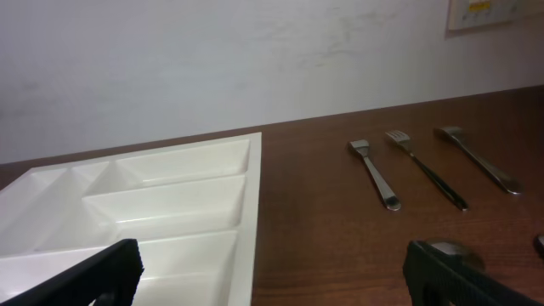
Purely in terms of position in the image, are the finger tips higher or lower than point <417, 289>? higher
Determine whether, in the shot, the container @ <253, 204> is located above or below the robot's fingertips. above
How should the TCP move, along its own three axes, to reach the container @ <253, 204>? 0.017 m left, 0.089 m down, 0.155 m forward
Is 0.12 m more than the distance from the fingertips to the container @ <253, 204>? no
